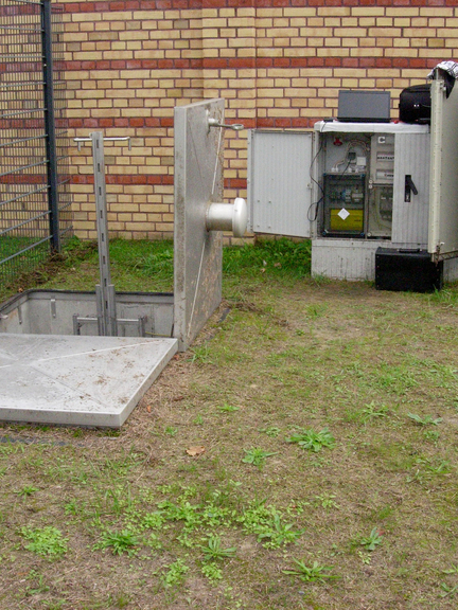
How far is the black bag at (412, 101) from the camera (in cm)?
721.9
